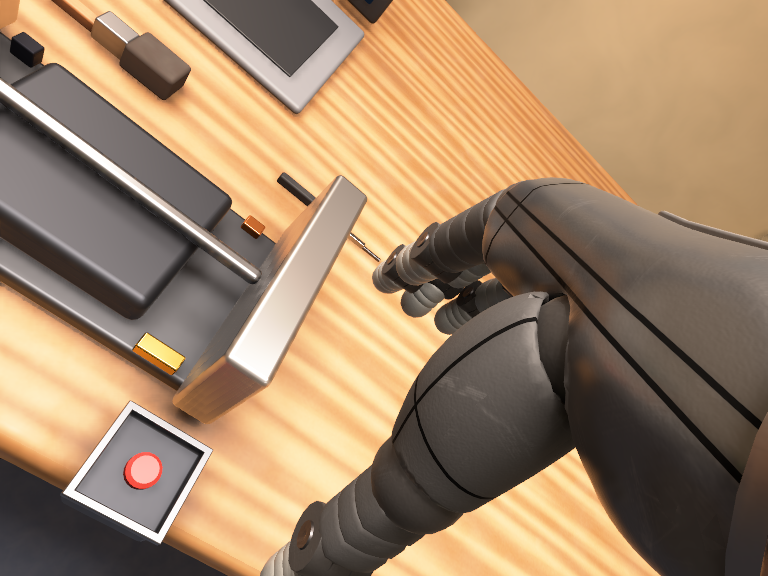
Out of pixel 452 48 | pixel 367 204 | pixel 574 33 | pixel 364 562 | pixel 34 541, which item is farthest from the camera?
pixel 574 33

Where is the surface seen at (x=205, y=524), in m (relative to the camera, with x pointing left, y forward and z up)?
(0.149, 0.438, -0.198)

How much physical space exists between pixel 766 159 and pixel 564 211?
2.83 meters

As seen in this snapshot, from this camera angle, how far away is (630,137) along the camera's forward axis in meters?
2.41

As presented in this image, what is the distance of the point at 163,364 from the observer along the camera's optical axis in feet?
1.45

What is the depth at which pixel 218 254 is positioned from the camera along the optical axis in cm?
46.4

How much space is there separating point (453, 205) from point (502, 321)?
0.82 metres

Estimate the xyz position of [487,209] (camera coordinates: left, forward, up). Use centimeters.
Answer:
(-2.4, 12.3, 1.9)

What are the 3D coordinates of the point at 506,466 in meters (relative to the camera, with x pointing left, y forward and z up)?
(-0.019, 0.079, -0.027)

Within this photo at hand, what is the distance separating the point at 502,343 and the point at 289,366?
0.50 metres

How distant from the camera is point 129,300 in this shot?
0.42 meters

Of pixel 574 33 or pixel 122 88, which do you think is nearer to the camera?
pixel 122 88

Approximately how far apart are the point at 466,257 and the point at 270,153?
1.914 ft

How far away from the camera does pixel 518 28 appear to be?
2230 millimetres

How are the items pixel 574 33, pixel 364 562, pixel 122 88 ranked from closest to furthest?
pixel 364 562, pixel 122 88, pixel 574 33

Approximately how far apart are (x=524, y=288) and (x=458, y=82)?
1.10 m

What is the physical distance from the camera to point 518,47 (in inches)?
89.86

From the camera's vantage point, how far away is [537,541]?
0.67 metres

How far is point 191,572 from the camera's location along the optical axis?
3.662 ft

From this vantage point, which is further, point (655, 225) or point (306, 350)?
point (306, 350)

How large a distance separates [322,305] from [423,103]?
525 millimetres

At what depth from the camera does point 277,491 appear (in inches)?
19.18

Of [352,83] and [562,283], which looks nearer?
[562,283]
